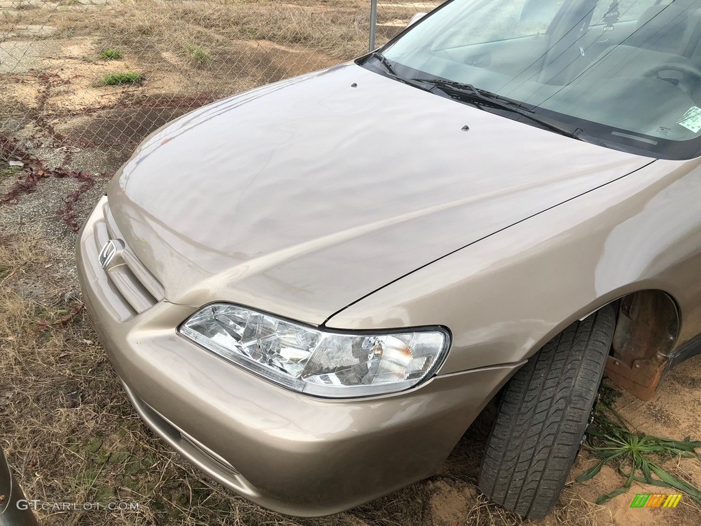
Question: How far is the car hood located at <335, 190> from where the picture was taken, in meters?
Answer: 1.74

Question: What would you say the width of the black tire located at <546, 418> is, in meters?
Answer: 0.20

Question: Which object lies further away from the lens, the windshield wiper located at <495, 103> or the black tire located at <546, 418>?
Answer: windshield wiper

